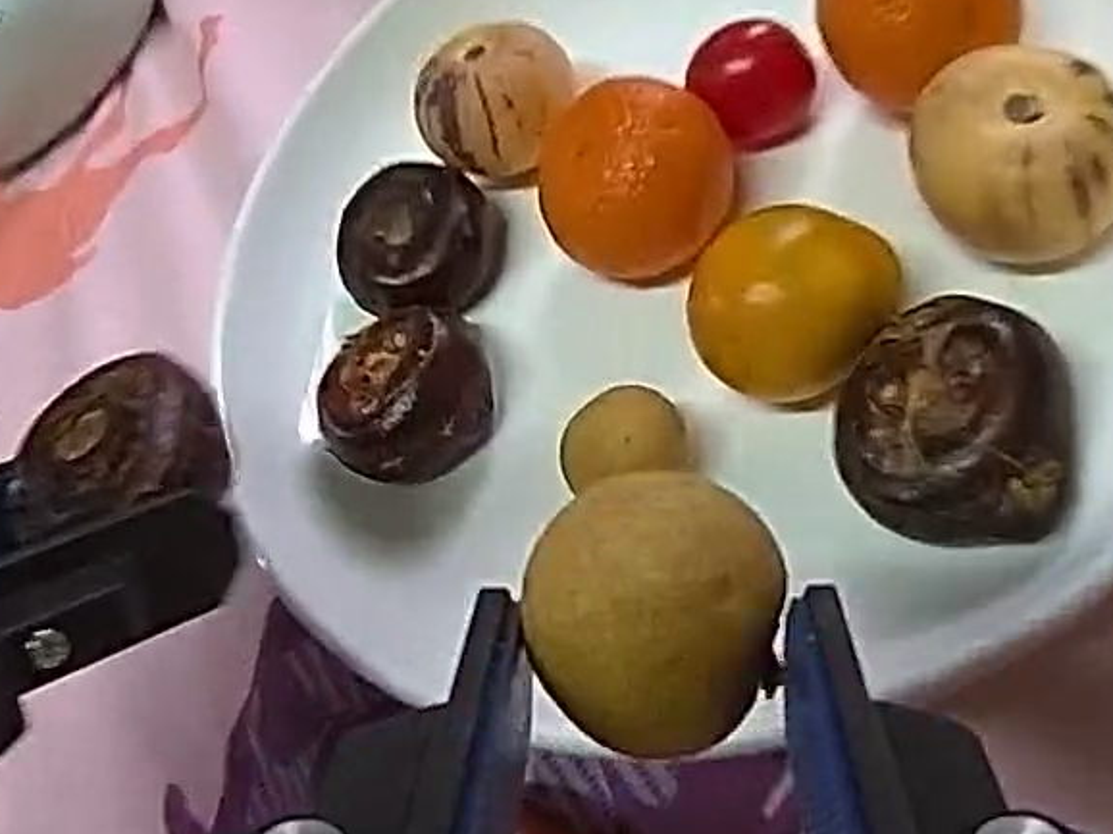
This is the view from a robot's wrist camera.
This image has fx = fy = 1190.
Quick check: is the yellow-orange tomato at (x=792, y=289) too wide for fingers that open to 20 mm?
Yes
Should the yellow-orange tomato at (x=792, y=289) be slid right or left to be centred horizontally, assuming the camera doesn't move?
left
